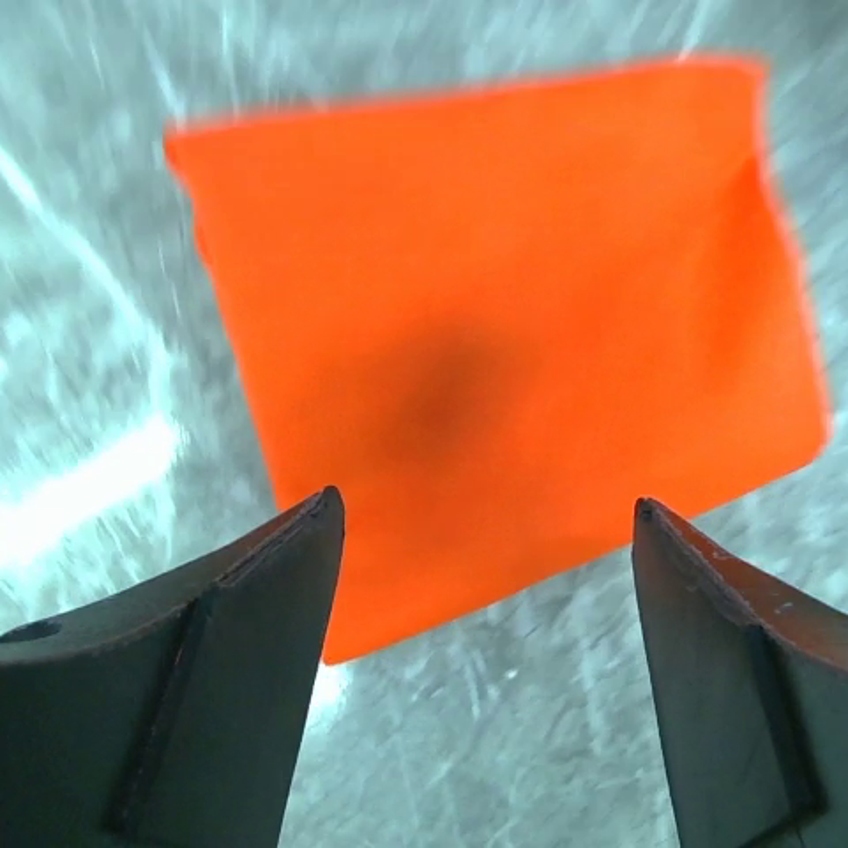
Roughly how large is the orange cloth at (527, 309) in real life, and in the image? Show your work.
Real size: about 19.5 cm
Opposite edges: (459, 94), (604, 552)
Apparent size = sqrt((604 - 459)^2 + (552 - 94)^2) = 480 px
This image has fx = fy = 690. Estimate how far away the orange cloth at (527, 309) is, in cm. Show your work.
Distance = focal length * real size / apparent size = 690 * 19.5 / 480 = 28.0 cm
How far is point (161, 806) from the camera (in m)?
0.076
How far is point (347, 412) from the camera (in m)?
0.258
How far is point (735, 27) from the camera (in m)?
0.347
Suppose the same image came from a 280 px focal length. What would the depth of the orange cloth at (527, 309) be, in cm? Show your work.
Distance = focal length * real size / apparent size = 280 * 19.5 / 480 = 11.4 cm
